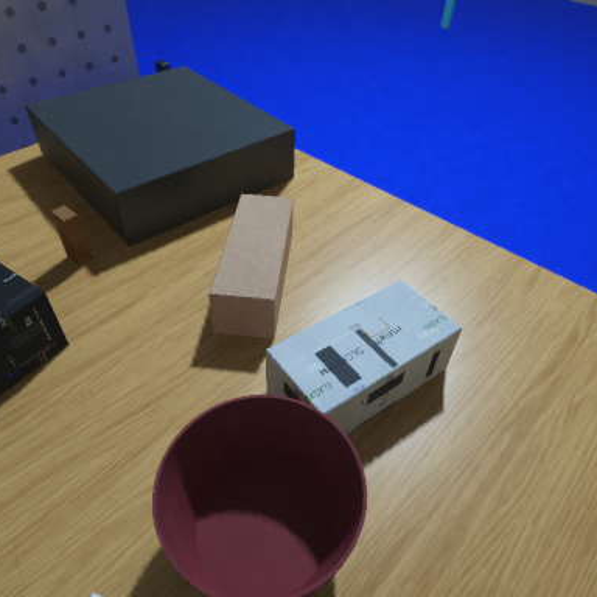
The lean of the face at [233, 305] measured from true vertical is 1 deg.
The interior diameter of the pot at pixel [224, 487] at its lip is 10.3 cm.
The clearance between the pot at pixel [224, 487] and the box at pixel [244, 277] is 9.4 cm.
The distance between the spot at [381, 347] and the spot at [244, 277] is 11.9 cm.
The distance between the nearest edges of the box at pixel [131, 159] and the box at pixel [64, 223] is 3.5 cm.
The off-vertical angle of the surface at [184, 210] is 0 deg.
